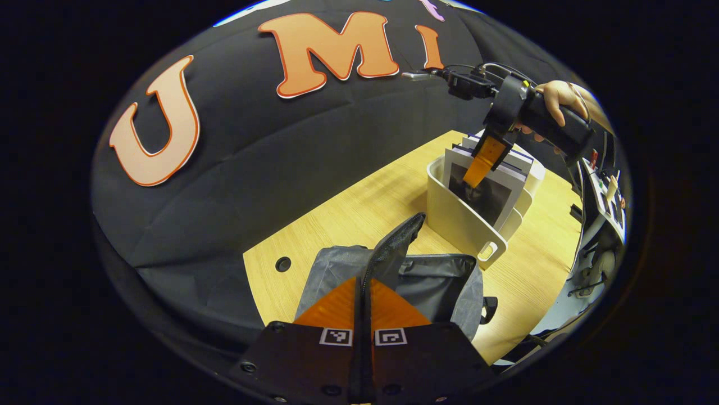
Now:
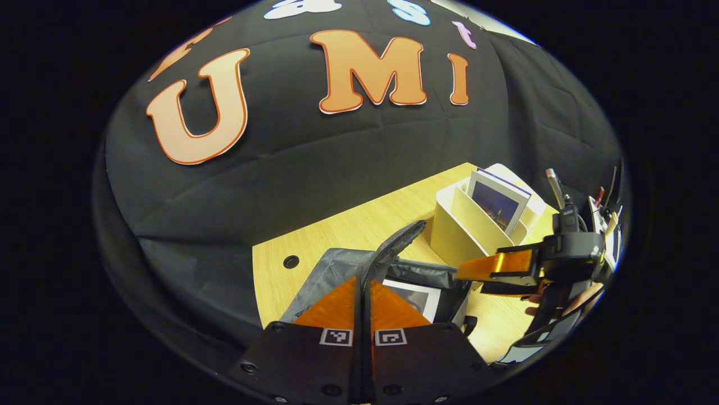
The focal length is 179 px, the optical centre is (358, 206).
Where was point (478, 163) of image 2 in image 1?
[465, 130]
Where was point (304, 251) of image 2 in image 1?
[294, 250]
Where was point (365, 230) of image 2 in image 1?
[355, 217]
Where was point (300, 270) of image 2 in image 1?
[294, 272]
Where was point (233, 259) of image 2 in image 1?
[227, 270]
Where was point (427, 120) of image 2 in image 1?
[402, 91]
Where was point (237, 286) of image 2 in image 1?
[240, 296]
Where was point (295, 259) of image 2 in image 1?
[287, 260]
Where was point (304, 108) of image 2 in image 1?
[261, 99]
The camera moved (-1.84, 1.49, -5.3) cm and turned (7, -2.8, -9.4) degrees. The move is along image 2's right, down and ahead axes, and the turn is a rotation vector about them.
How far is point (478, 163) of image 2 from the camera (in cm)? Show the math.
In image 1: (465, 130)
Lens distortion: too large to triangulate
Depth by eye ≈ 90.1 cm
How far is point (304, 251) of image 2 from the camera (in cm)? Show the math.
In image 1: (294, 250)
Lens distortion: too large to triangulate
Depth by eye ≈ 54.7 cm
